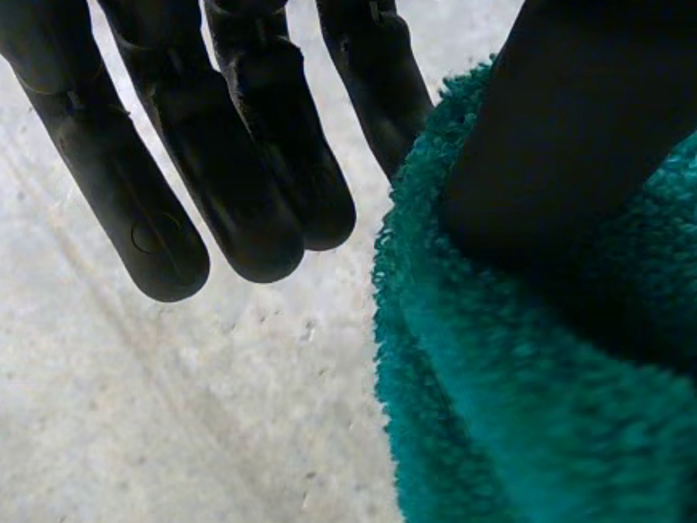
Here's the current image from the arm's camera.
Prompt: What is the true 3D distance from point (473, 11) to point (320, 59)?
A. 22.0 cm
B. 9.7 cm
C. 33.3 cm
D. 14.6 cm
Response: C. 33.3 cm

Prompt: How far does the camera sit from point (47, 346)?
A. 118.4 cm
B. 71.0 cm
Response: B. 71.0 cm

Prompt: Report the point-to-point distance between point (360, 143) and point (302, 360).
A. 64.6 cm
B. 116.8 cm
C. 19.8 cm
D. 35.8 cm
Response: D. 35.8 cm

